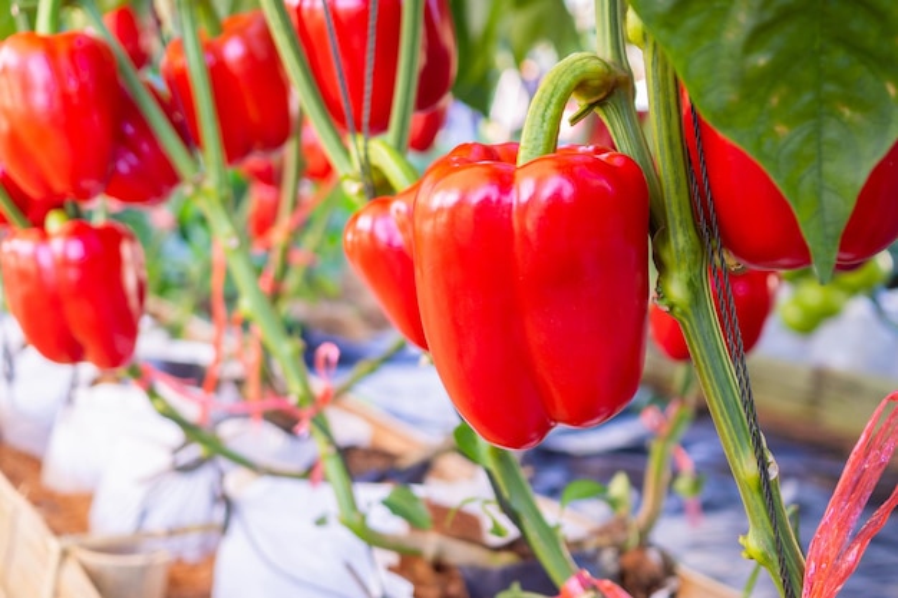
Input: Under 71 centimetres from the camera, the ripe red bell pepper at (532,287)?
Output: yes
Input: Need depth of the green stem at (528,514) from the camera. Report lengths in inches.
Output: 26.3 inches from the camera.
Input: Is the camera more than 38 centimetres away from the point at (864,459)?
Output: yes
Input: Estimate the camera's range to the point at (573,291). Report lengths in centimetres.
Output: Around 50.8 centimetres.
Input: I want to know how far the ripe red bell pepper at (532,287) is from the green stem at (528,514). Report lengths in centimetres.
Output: I get 19.1 centimetres.
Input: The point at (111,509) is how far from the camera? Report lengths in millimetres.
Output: Looks like 955 millimetres.
